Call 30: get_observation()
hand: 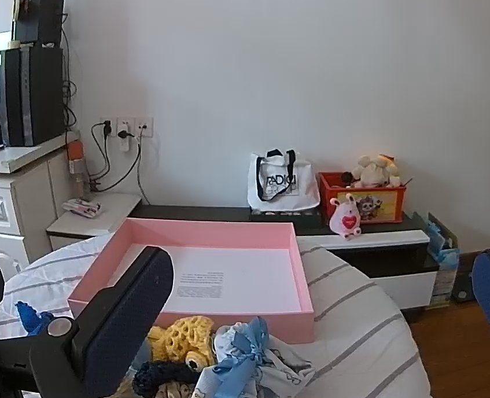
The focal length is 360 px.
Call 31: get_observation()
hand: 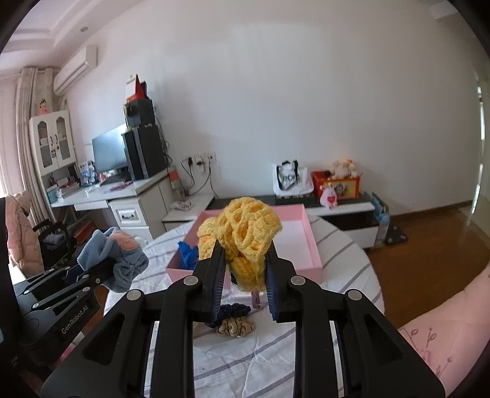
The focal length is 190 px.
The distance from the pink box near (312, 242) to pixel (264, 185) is 4ft.
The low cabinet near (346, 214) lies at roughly 4ft from the camera.
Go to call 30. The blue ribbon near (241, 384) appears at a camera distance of 1ft.
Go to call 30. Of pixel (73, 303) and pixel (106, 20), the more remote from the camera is pixel (106, 20).
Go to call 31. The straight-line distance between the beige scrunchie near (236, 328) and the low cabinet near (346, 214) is 4ft.
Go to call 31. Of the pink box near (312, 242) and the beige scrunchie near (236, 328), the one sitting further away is the pink box.
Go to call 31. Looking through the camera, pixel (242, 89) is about 4ft away.
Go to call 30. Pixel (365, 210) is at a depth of 5ft.
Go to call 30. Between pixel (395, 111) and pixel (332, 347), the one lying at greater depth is pixel (395, 111).
